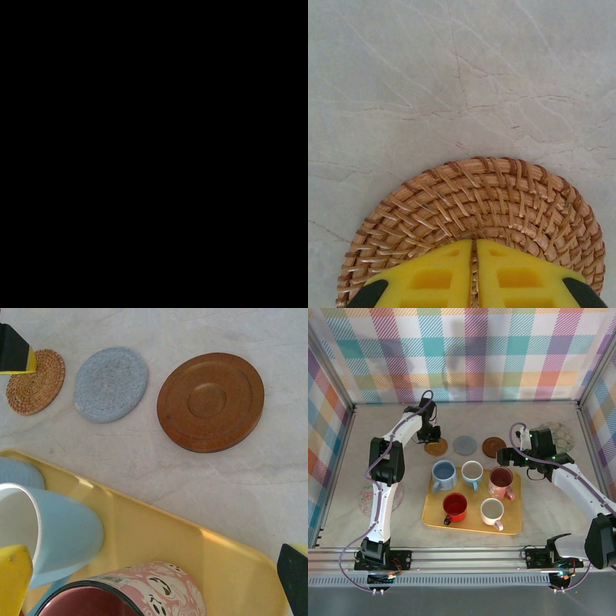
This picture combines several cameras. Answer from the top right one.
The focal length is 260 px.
In the gripper's frame, what is the left/right and up/down move toward the wicker coaster located at x=482, y=201? No need to be exact. -> Right 0 cm; up 2 cm.
